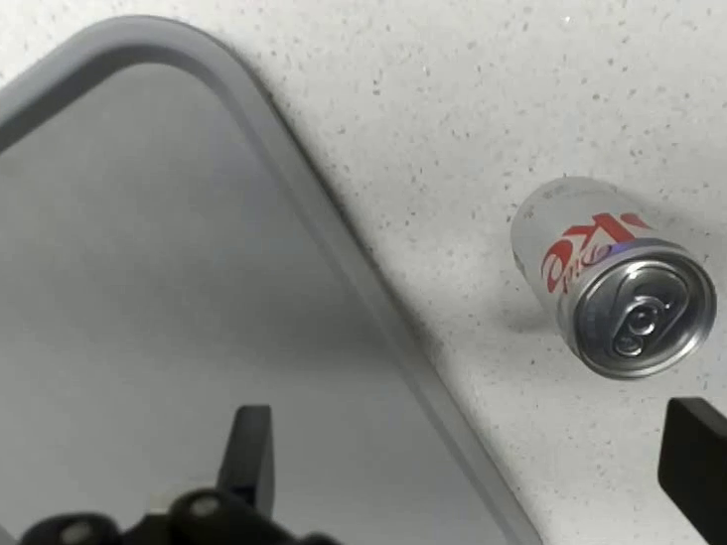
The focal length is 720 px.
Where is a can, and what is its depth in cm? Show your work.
Pixel: (623, 286)
Edge pixels: (558, 327), (654, 230)
Size in the image = √((654 − 558)² + (327 − 230)²) = 136 px
Physical size ≈ 4.9 cm
Depth = focal length × physical size / size in the image = 720 × 4.9 / 136 = 25.9 cm
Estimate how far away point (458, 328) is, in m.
0.39
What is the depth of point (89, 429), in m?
0.42
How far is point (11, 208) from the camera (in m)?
0.36
